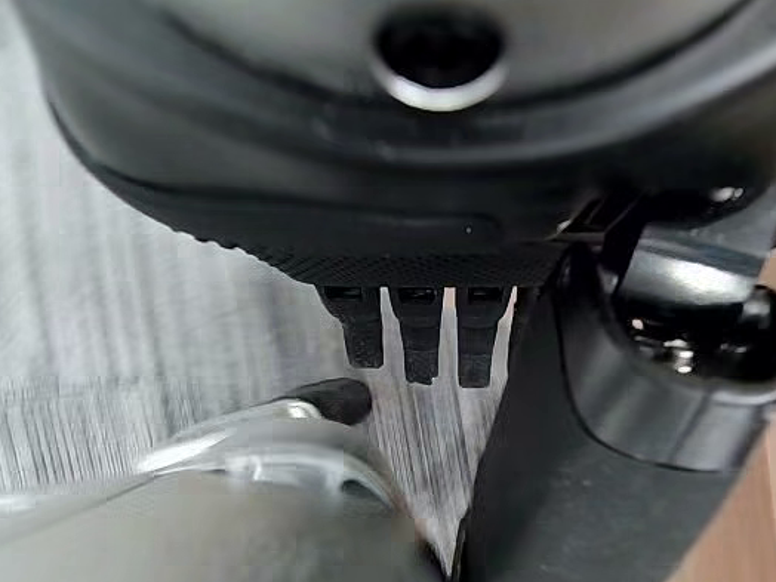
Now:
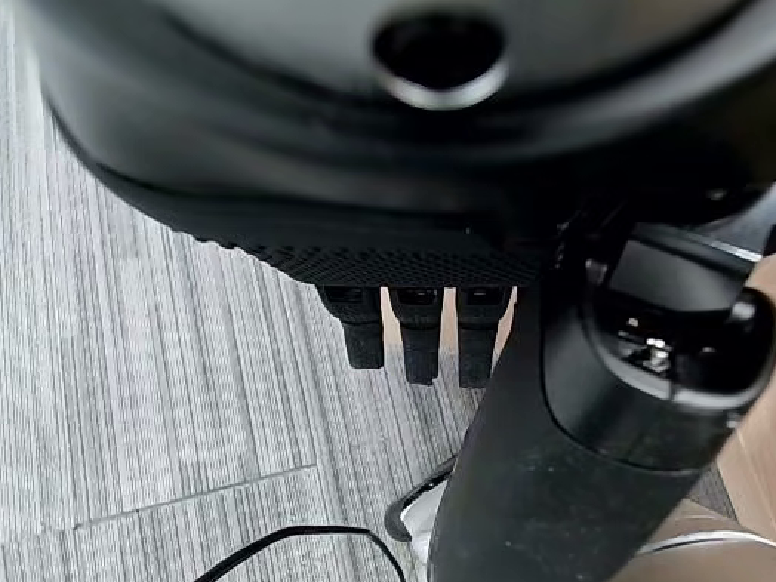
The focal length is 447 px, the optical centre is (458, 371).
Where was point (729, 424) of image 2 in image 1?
on the gripper
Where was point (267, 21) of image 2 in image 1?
on the gripper
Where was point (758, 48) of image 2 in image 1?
on the gripper
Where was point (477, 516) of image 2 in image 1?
on the gripper
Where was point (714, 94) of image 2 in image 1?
on the gripper
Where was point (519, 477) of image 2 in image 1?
on the gripper
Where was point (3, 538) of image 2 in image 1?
out of view
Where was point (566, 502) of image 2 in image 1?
on the gripper
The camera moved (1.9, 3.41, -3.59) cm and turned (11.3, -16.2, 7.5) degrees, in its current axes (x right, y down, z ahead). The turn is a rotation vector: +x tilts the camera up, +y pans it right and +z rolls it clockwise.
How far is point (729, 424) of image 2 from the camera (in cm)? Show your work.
Match in image 1: it moves with the camera, so can't triangulate
Depth by eye ≈ 6.2 cm
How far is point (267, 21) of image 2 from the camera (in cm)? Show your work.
Match in image 1: it moves with the camera, so can't triangulate
Depth by eye ≈ 3.8 cm
